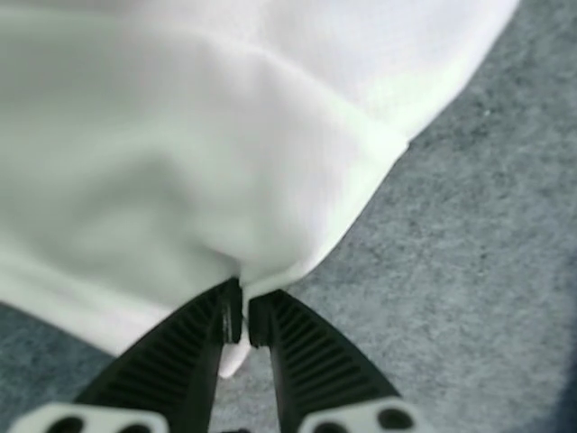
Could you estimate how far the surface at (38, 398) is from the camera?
0.14 meters
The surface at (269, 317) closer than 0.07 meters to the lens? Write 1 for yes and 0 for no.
0
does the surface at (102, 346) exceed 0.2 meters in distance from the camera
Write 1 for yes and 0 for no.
0
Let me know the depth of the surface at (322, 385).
0.09 meters
